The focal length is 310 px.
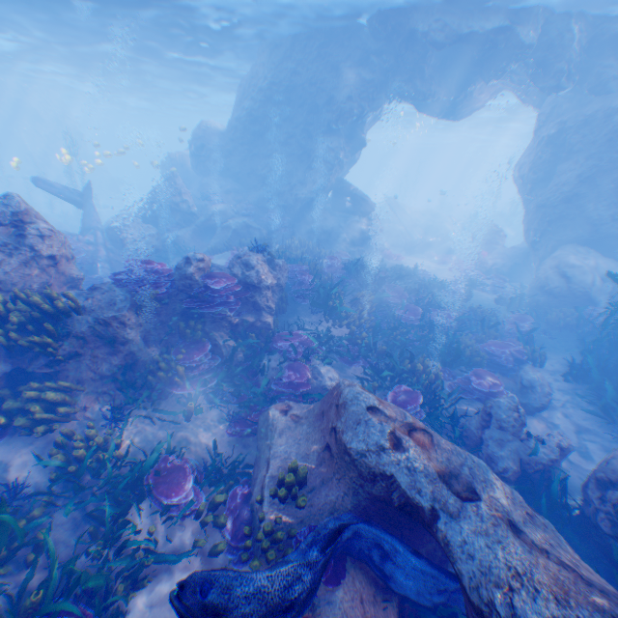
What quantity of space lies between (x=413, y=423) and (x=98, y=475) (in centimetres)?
603

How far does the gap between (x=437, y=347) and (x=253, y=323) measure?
20.0 ft

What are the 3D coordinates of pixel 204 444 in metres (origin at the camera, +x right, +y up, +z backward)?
(-2.40, -3.11, -7.08)

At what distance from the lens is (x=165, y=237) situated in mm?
18672

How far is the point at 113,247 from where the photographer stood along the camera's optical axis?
16.4 metres

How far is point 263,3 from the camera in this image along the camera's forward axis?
566 inches

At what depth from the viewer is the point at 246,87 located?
1956 centimetres

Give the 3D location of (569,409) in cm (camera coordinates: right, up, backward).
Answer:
(796, -309, -945)

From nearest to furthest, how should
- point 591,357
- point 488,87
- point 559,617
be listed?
point 559,617 → point 591,357 → point 488,87

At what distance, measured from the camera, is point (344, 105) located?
16.8 metres

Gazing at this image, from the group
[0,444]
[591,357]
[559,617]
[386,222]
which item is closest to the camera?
[559,617]

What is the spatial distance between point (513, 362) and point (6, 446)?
14456 millimetres

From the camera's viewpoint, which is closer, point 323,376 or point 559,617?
point 559,617

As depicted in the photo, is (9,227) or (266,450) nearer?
(266,450)

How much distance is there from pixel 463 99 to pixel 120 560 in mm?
24236

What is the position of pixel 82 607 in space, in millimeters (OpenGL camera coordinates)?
(-3163, -4175, -4316)

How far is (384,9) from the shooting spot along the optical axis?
46.1ft

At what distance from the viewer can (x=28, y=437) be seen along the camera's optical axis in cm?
602

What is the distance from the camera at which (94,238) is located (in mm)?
15680

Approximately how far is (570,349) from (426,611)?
1196 centimetres

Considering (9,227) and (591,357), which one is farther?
(591,357)

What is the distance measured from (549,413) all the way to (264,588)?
9.88 meters

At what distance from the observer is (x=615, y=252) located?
1516 cm
